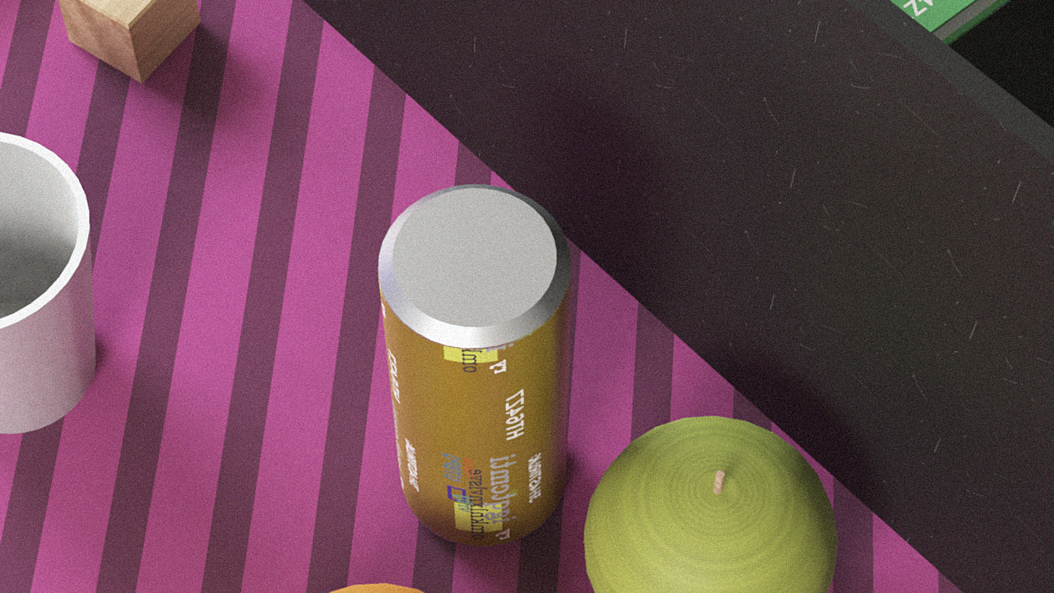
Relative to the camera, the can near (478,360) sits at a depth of 65 centimetres.
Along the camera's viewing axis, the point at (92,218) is 82 centimetres out.
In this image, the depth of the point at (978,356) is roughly 64 centimetres.
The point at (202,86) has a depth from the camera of 84 centimetres.
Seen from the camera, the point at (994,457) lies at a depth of 67 centimetres.
